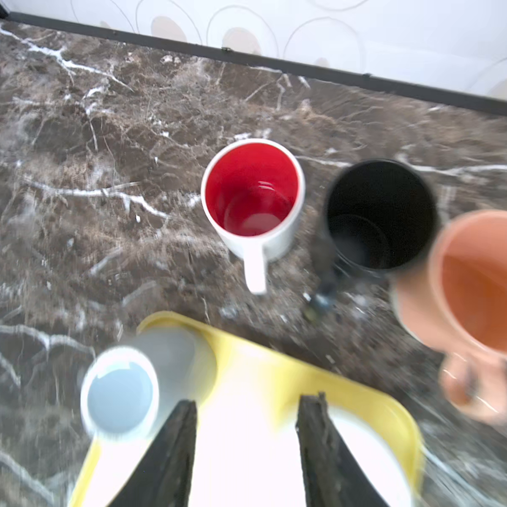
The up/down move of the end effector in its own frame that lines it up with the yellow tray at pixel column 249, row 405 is 6 inches down.
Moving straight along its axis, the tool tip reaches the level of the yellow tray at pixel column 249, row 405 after 4 inches.
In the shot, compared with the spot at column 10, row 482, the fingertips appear higher.
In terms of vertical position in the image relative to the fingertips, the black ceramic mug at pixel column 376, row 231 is further up.
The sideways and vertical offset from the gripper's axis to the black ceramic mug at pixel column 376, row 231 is 5 inches to the right and 1 inch down.
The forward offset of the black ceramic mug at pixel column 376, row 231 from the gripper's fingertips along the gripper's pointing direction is 8 inches.
